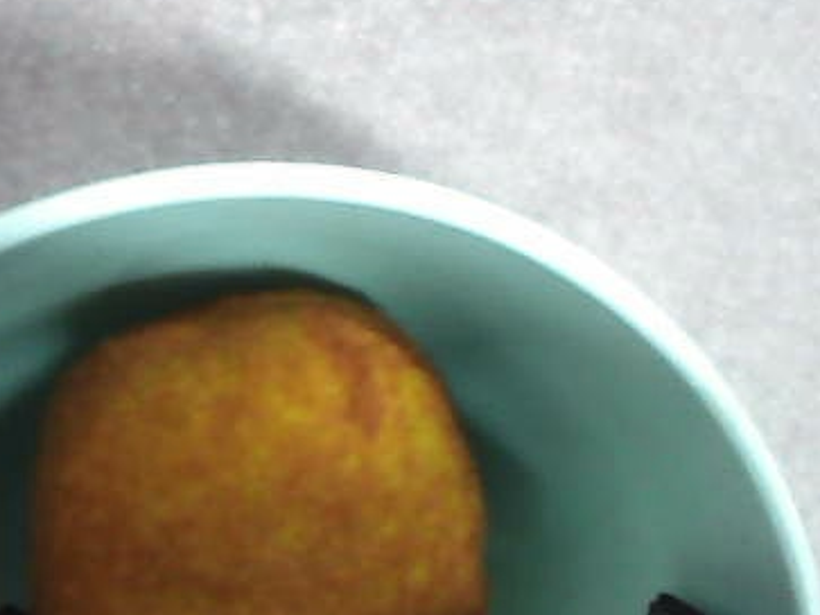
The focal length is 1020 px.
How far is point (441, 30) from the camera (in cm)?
15.3
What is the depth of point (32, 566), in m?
0.12
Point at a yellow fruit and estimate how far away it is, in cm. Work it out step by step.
Position in the image: (263, 516)
Edges: (35, 590), (484, 576)
Span in pixels = sqrt((484 - 35)^2 + (590 - 576)^2) = 449 px
Real span: about 5.2 cm
Depth = focal length * real span / span in pixels = 1020 * 5.2 / 449 = 11.8 cm
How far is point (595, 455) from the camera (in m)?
0.13
